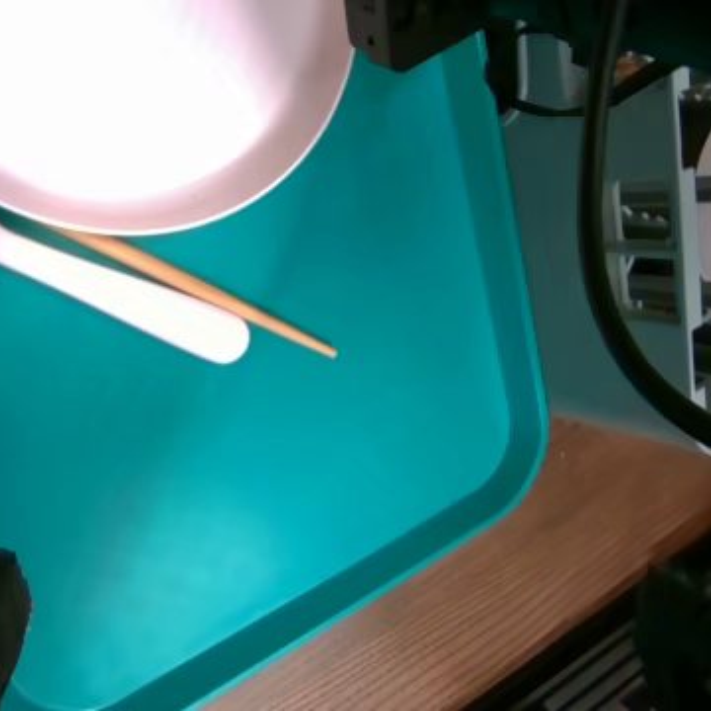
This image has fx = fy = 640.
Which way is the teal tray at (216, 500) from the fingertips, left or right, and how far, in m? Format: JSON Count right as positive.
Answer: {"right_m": -0.052}
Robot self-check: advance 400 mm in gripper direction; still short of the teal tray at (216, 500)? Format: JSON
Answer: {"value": false}
